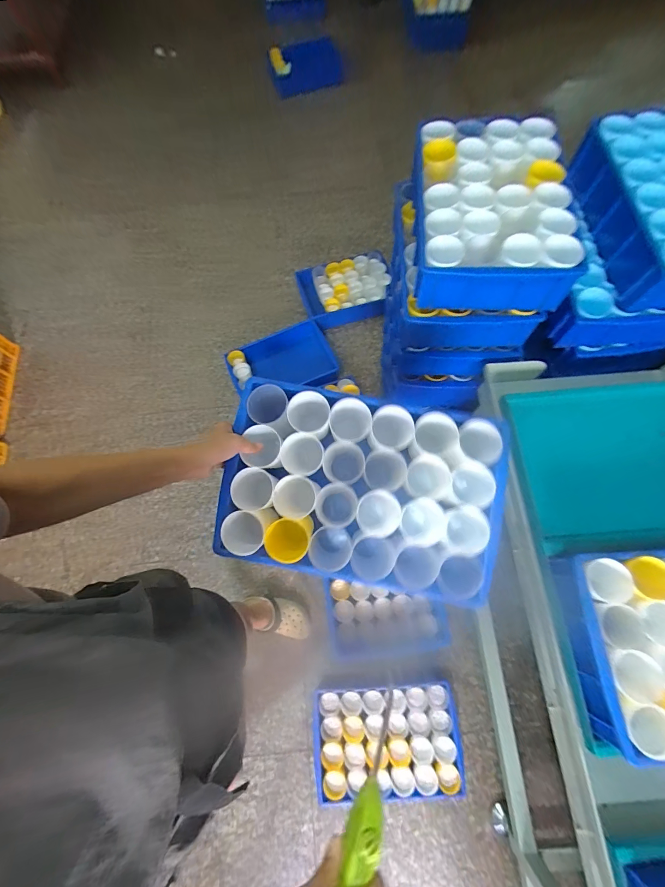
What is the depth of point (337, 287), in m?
1.522
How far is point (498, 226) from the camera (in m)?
0.628
